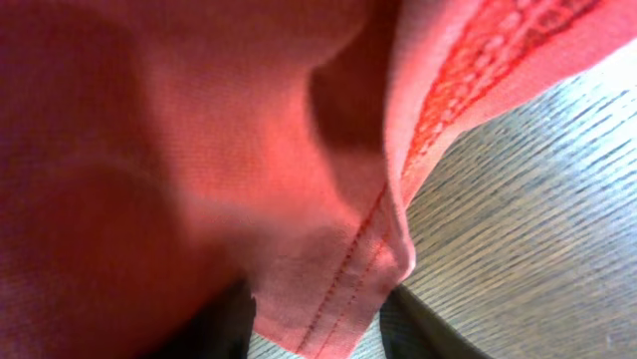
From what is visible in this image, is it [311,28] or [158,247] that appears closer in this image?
[311,28]

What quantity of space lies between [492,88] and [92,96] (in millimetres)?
83

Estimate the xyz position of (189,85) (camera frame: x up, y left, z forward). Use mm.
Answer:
(20, 27, 69)

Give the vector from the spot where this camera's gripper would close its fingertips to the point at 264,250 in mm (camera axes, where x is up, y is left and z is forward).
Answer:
(15, 14, -5)

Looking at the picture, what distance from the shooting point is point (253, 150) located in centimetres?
7.5

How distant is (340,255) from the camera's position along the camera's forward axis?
3.49 inches

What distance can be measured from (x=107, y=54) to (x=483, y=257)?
101mm

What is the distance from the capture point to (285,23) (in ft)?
0.202

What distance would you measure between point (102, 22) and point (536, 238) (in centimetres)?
10.9

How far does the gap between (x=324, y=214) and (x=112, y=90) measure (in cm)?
5.6

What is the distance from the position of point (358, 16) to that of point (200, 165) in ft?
0.155

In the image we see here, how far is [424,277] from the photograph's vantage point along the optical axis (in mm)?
91

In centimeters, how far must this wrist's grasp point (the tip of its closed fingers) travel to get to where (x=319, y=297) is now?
0.3

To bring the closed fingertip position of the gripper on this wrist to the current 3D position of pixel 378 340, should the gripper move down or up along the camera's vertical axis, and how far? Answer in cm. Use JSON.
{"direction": "down", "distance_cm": 1.9}

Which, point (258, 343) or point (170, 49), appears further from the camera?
point (258, 343)

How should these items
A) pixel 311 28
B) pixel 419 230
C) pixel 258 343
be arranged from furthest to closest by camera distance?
pixel 258 343 > pixel 419 230 > pixel 311 28

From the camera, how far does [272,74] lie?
0.067m

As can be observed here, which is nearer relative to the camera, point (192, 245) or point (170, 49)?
point (170, 49)

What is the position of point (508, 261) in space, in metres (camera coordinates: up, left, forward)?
(-0.022, -0.051, 0.084)

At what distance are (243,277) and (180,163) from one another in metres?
0.039

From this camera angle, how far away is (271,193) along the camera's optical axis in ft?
0.261

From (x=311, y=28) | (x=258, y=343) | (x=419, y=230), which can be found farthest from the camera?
(x=258, y=343)

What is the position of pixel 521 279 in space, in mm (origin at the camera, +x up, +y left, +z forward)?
(-27, -56, 87)

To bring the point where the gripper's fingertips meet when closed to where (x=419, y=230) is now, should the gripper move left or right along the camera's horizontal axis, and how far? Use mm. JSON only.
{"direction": "right", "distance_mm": 27}

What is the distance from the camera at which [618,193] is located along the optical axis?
7.2cm

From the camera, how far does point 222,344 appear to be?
6.7 cm

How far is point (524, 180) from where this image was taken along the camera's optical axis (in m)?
0.074
